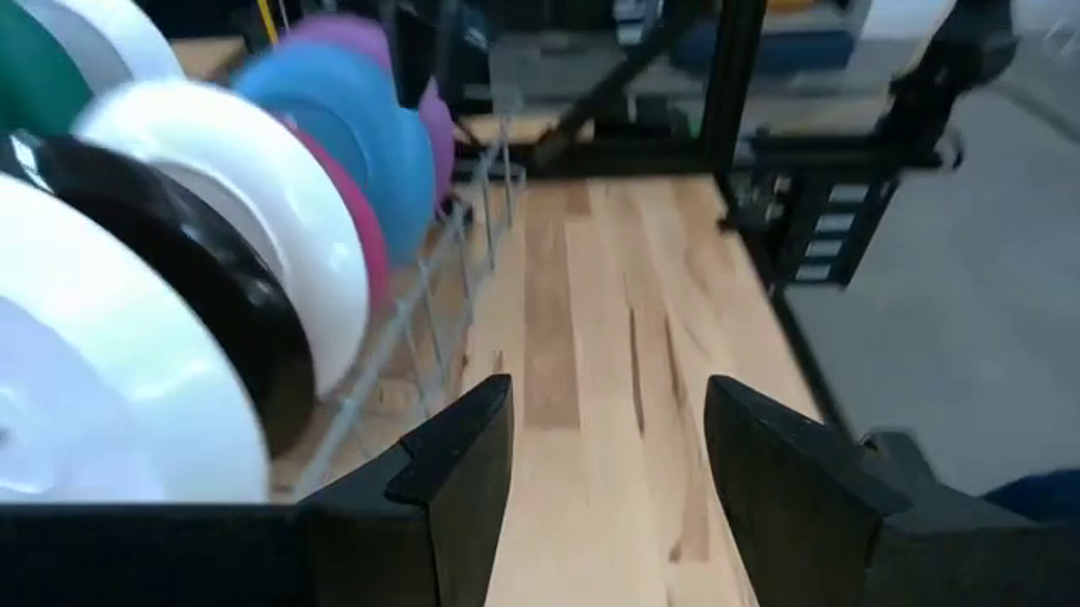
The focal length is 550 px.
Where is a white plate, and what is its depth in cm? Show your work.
Pixel: (178, 123)
Edges: (135, 82), (365, 327)
Apparent size = sqrt((365 - 135)**2 + (327 - 82)**2) = 336 px
True size ~ 18.7 cm
Depth = focal length * true size / apparent size = 550 * 18.7 / 336 = 30.6 cm
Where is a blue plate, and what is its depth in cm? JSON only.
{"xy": [321, 85], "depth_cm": 38.0}
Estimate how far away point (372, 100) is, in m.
0.385
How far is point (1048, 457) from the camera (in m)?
1.017
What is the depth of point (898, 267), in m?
1.409
